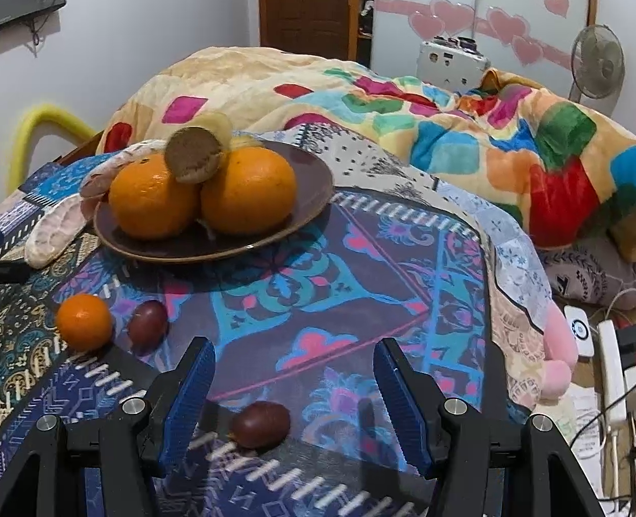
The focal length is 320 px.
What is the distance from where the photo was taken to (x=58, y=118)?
2.934 ft

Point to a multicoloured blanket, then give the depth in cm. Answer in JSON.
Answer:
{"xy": [480, 134], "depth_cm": 51.9}

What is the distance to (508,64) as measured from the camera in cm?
138.7

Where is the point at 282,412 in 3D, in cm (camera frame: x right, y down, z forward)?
(-1.4, 6.4, 12.1)

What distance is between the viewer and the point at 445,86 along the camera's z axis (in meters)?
1.352

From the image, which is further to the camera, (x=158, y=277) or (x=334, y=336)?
(x=158, y=277)

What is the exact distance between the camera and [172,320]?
16.1 centimetres

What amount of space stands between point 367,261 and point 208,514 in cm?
17.0

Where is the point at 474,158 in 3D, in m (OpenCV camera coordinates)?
(0.258, -0.163, 0.452)

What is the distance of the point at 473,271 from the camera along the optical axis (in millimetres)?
200

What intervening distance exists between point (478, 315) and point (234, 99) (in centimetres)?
56.6

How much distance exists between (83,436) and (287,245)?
17.3 cm

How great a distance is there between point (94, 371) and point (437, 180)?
0.456 m

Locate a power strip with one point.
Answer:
(613,369)

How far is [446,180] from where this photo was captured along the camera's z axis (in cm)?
43.8

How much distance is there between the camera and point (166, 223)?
18.0 cm

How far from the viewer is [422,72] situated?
54.18 inches

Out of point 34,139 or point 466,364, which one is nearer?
point 466,364

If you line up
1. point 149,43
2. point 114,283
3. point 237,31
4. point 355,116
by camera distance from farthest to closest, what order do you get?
point 237,31 > point 149,43 > point 355,116 > point 114,283
